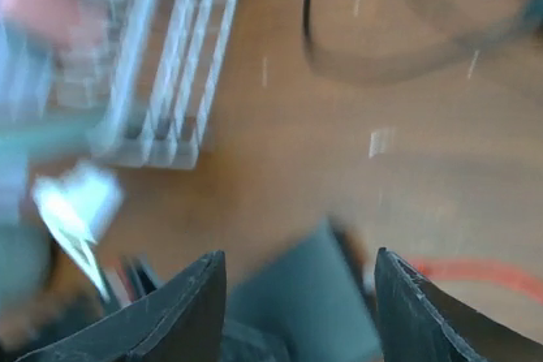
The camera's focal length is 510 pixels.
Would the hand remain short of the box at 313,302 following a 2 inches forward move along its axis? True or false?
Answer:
true
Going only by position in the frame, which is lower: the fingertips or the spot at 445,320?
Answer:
the spot at 445,320
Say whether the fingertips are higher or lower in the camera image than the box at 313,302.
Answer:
higher
